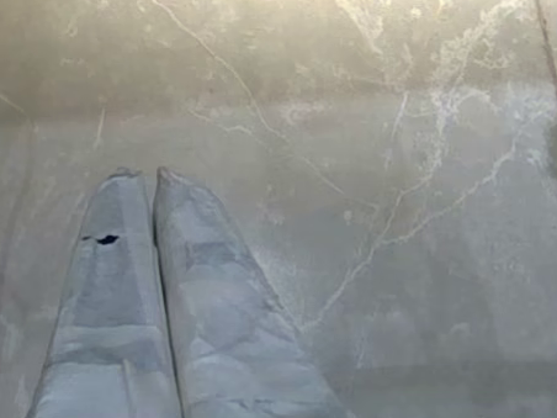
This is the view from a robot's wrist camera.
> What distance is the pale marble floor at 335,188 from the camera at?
about 75 cm
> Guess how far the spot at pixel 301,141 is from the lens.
about 76 cm
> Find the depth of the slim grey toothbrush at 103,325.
This image doesn't seem to have a slim grey toothbrush in it.
